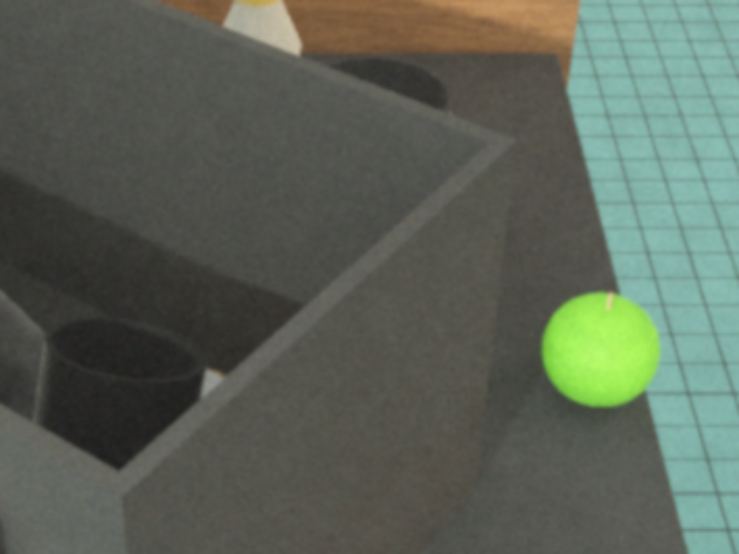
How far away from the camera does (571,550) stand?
0.806 meters

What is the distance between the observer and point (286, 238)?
31.52 inches

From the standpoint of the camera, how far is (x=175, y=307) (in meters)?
0.884

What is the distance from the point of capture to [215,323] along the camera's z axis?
0.871 meters

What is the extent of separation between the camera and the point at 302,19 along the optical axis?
114.7 cm

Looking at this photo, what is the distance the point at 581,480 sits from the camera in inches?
33.24

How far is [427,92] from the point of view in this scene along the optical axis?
3.137 ft

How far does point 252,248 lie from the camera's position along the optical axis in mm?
820

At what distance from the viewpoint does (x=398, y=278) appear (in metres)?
0.645
